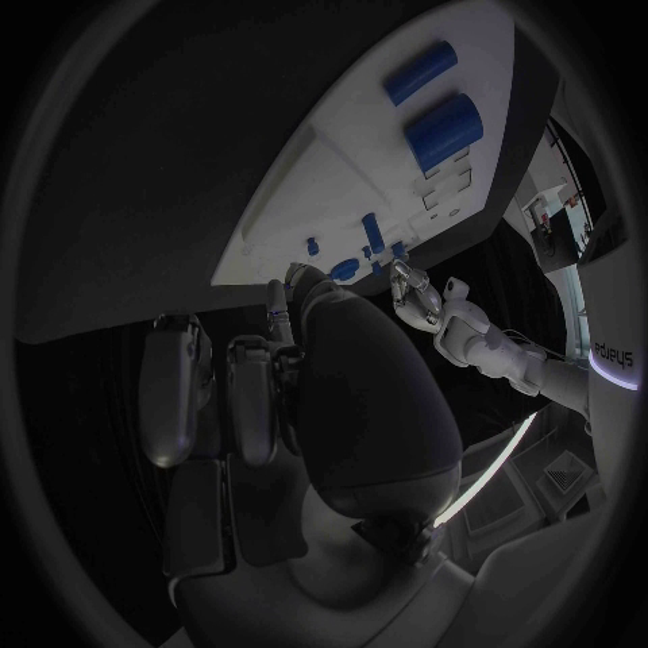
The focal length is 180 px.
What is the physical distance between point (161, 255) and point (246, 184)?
11.8 cm

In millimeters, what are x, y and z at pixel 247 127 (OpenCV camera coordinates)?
(-48, -106, 89)

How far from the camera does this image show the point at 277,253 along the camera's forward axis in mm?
235

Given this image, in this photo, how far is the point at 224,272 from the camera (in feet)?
0.737

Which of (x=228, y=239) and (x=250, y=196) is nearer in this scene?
(x=250, y=196)

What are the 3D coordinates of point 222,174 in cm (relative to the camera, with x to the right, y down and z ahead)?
(-7.7, -9.4, 11.3)

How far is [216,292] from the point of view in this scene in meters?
0.274

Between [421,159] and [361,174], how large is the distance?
0.055 meters

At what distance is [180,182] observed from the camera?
0.324 feet

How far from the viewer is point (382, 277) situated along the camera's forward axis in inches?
22.45

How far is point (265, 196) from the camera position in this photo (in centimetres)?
13.3

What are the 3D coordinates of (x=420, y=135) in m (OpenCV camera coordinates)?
(0.079, -0.118, 0.099)

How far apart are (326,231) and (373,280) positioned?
40.6cm

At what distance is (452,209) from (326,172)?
0.855 ft

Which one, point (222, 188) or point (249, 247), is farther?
point (249, 247)

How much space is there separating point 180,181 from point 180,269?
4.50 inches

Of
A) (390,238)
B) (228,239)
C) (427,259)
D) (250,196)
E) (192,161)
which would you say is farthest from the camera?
(427,259)

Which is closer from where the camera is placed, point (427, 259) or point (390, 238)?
point (390, 238)

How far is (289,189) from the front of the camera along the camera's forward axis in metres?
0.128

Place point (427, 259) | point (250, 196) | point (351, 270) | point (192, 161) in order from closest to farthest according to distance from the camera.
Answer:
1. point (192, 161)
2. point (250, 196)
3. point (351, 270)
4. point (427, 259)

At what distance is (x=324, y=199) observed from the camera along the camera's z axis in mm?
152

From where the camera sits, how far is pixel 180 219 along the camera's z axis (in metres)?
0.127

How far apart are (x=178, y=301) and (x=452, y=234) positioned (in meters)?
0.619
